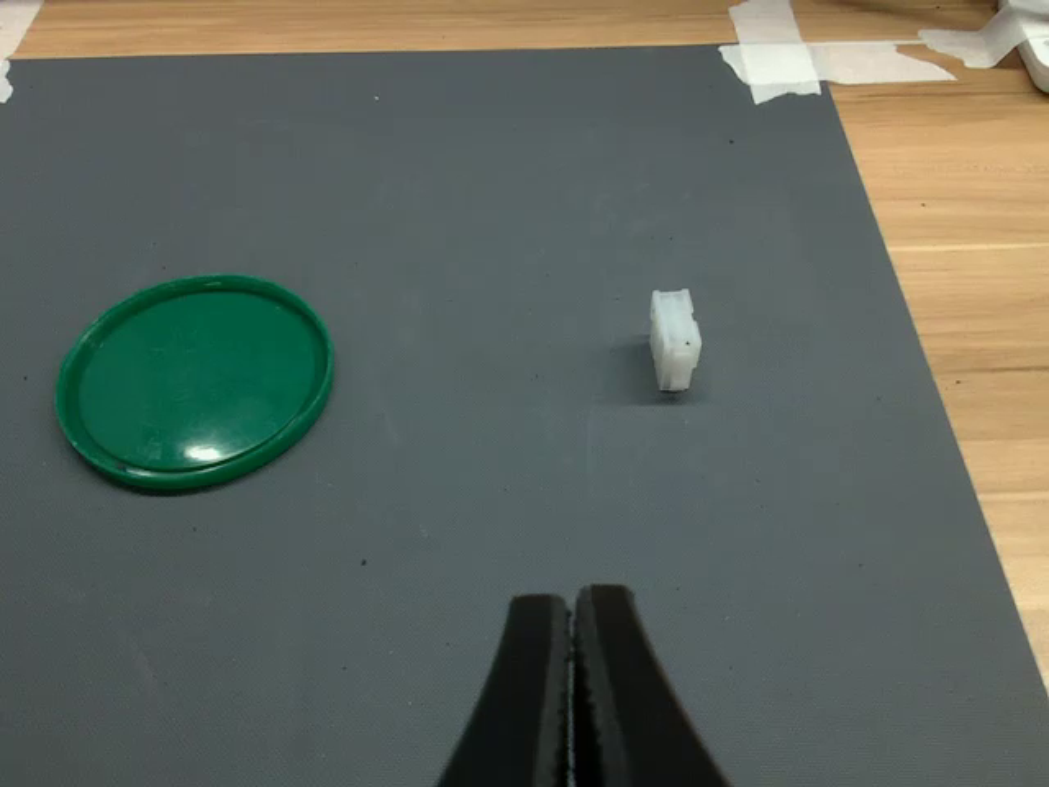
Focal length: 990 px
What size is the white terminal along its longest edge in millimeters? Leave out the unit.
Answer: 32
